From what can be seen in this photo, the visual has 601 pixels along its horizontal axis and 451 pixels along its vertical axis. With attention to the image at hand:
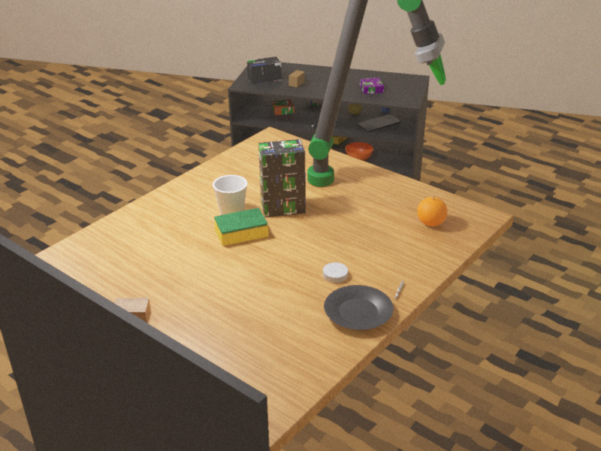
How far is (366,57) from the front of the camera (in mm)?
4502

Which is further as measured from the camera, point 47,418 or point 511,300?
point 511,300

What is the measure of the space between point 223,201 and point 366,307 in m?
0.460

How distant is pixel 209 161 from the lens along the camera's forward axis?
2110 millimetres

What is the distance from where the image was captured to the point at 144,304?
1560 millimetres

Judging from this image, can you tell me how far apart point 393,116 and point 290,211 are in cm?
131.0

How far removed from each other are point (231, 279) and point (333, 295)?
0.751 feet

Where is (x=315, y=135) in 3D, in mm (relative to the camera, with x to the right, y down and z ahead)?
(37, -224, 1943)

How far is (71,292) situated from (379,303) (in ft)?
1.986

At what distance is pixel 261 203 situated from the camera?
1.905 meters

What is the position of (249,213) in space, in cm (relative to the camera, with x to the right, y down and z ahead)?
(-12.0, -2.7, 181.8)

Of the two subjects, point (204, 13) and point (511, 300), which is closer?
point (511, 300)

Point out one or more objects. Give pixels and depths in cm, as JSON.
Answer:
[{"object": "cup", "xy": [230, 193], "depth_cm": 181.5}, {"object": "cap", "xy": [335, 272], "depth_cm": 166.8}]

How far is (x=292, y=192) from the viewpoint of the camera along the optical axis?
1851mm

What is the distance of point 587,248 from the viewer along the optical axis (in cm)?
329.4

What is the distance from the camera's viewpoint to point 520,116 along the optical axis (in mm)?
4352

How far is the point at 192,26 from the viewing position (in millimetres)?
4674

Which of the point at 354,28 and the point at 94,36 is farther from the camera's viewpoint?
the point at 94,36
